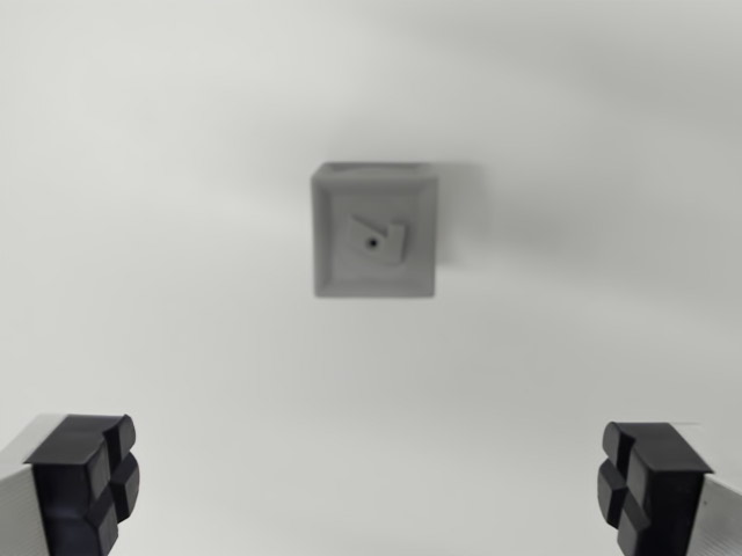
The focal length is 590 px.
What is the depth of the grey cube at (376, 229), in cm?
25.4
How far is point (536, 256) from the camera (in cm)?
31.2
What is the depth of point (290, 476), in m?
0.35
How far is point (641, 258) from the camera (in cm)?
31.2
